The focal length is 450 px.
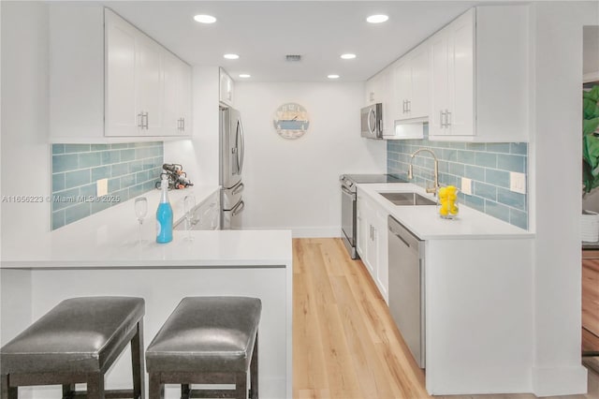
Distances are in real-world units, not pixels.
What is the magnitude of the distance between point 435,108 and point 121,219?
2.31m

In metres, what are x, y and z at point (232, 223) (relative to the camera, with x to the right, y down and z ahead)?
(-0.75, 0.27, 5.12)

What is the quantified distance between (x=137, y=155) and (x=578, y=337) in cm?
356

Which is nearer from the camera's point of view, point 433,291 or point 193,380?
point 193,380

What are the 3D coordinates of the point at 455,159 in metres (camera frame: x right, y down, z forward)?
(1.28, -0.33, 3.74)

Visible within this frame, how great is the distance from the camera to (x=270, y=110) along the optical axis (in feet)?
20.2

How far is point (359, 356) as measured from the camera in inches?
115

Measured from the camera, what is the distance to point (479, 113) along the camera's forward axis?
2594 millimetres

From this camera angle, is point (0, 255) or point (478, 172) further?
point (478, 172)

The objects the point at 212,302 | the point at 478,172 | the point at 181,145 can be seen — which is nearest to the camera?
the point at 212,302

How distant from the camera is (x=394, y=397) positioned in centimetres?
245

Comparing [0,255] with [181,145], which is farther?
[181,145]

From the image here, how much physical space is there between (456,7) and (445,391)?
7.13 ft

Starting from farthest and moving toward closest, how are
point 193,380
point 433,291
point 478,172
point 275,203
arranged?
point 275,203 > point 478,172 > point 433,291 > point 193,380

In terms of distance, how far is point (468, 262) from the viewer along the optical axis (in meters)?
2.48

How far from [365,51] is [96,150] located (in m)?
2.33

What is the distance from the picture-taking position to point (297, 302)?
151 inches

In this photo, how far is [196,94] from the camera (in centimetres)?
477

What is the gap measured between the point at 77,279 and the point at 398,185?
136 inches

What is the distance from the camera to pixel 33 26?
242cm

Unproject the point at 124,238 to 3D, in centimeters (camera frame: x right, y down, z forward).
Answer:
(-92, 20, 238)

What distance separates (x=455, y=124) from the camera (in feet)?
9.48

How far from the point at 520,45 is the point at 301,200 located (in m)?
4.10
